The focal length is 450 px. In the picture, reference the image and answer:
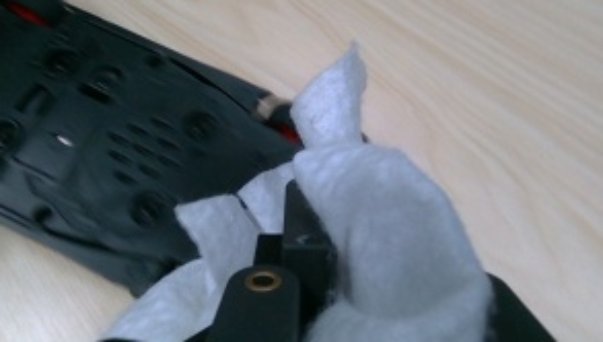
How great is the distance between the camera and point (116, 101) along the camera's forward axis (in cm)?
12.4

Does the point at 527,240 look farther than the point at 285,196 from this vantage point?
Yes

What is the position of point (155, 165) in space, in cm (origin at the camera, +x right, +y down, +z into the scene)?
(-3.9, -0.1, 12.0)

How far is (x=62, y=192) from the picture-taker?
11.4 cm

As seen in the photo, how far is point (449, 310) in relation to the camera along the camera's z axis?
66 millimetres

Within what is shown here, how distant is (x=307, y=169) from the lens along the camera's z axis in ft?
0.291

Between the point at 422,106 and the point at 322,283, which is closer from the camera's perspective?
the point at 322,283

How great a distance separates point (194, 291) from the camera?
0.090 meters

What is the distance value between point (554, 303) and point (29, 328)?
0.151m

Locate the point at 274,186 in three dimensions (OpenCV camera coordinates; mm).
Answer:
(-6, 3, 94)

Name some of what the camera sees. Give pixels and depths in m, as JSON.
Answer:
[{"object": "dark chassis", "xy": [87, 126], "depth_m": 0.121}]

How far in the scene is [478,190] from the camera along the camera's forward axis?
15.1 centimetres

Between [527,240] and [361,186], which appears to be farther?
[527,240]

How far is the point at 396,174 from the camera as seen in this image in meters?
0.081

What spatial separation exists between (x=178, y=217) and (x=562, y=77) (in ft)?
0.532

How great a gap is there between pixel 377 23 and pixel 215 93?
0.350 ft

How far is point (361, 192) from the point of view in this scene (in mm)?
82

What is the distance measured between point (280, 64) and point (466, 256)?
0.128 metres
